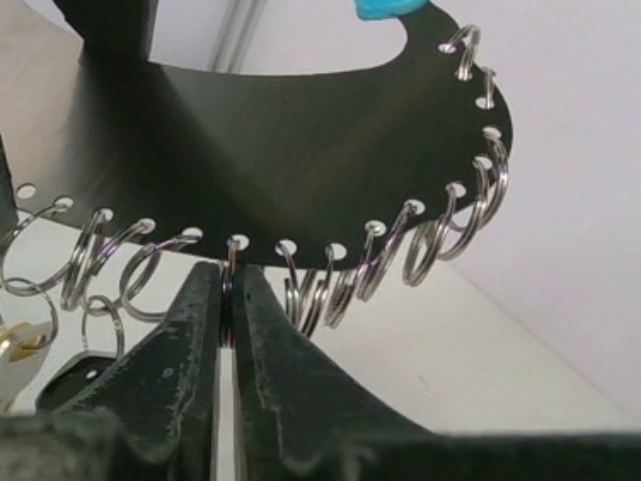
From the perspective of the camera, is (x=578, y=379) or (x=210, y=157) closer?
(x=210, y=157)

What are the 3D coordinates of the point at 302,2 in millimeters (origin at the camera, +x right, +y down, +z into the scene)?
(-22, -275, 836)

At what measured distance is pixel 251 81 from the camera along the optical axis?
0.547 ft

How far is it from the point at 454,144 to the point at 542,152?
1.776 ft

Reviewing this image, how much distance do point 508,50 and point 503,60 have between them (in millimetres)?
10

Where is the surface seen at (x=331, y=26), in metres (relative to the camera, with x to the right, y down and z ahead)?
(0.011, -0.239, 0.811)

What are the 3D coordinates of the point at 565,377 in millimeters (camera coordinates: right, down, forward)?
(207, 117, 666)

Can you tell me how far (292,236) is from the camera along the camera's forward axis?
14.3 centimetres

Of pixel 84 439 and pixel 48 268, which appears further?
pixel 48 268

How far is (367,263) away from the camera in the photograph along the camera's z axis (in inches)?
5.73

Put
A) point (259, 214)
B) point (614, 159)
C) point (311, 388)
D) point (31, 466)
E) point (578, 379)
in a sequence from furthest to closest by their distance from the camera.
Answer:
1. point (578, 379)
2. point (614, 159)
3. point (259, 214)
4. point (311, 388)
5. point (31, 466)

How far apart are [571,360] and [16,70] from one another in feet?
1.996

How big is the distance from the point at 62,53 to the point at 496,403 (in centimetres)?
49.9

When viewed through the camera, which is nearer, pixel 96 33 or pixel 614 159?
pixel 96 33

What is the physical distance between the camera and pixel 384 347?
1.954ft

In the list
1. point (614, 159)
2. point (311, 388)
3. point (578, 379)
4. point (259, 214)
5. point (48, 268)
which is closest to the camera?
point (311, 388)

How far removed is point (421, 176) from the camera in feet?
0.500

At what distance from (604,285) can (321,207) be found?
0.556 meters

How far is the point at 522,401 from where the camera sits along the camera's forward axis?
0.611 meters

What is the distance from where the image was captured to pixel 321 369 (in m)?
0.093

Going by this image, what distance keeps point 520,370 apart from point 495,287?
0.312 ft

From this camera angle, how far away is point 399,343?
0.607 meters

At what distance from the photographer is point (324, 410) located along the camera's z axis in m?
0.080
